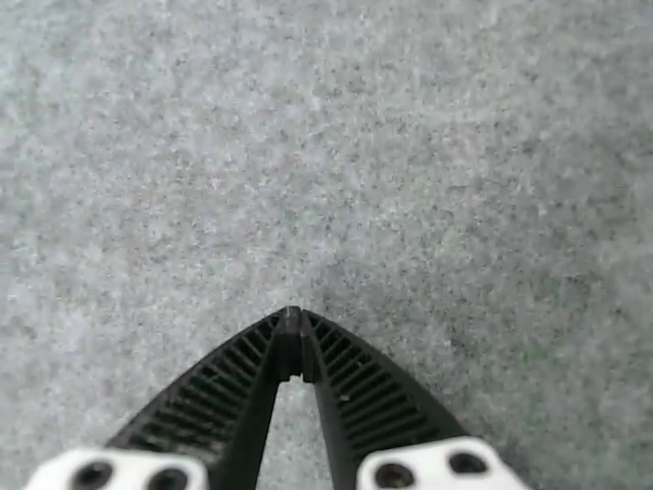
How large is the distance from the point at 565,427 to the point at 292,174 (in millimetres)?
98

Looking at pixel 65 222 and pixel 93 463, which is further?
pixel 65 222

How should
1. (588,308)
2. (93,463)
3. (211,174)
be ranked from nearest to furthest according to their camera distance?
(93,463), (588,308), (211,174)

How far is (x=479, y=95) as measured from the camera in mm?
129

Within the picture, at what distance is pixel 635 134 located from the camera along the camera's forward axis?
0.121 metres

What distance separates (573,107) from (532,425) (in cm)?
8.4

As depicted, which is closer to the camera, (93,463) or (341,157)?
(93,463)

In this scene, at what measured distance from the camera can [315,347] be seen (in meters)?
0.106

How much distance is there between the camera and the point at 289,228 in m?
0.134

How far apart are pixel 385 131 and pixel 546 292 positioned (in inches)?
2.40

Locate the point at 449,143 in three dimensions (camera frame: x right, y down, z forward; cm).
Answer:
(3.7, -2.7, 12.9)

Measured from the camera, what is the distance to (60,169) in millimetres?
148

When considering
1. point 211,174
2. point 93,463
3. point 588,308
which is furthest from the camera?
point 211,174

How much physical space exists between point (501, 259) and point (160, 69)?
0.116 meters

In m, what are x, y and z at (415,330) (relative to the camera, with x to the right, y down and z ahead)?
(0.027, 0.025, 0.126)

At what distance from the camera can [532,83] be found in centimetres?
12.6

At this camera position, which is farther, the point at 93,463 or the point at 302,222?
the point at 302,222

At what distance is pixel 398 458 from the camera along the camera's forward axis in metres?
0.072

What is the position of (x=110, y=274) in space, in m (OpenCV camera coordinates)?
(-0.063, 0.011, 0.142)

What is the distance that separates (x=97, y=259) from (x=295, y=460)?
3.29 inches

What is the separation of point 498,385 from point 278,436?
0.200 feet

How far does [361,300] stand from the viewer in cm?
12.9

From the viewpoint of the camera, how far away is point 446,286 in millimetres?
126
